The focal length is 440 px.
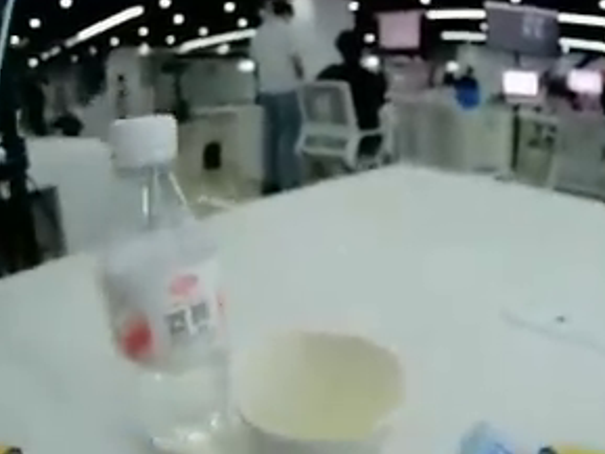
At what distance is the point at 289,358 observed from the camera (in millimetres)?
190

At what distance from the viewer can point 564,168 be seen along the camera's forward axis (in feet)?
8.624

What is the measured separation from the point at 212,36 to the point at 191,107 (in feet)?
3.047

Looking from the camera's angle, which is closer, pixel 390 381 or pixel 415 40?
pixel 390 381

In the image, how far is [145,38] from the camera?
4628 millimetres

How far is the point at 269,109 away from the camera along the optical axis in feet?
11.501

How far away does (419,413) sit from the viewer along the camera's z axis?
252 millimetres

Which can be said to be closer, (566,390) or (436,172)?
(566,390)

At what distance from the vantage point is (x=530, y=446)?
0.214 metres

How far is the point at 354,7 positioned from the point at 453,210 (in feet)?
16.583

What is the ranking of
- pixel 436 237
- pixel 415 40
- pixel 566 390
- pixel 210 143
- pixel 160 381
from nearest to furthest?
pixel 160 381 → pixel 566 390 → pixel 436 237 → pixel 415 40 → pixel 210 143

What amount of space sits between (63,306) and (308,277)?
0.250 m

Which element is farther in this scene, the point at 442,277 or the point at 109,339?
the point at 442,277

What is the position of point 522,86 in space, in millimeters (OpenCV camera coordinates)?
(1623, -1055, 2890)

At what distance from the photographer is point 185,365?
0.658ft

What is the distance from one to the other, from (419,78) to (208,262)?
3.528m

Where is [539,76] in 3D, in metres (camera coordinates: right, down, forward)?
(1.749, -1.137, 2.826)

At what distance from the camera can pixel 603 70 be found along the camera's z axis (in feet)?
13.570

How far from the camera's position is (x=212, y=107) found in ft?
16.523

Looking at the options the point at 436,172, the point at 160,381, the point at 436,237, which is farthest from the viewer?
the point at 436,172

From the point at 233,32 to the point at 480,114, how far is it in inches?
124.59

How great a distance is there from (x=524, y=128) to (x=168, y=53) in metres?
3.890

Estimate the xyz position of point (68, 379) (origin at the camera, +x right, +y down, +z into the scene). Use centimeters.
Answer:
(-17.1, 11.0, 27.8)
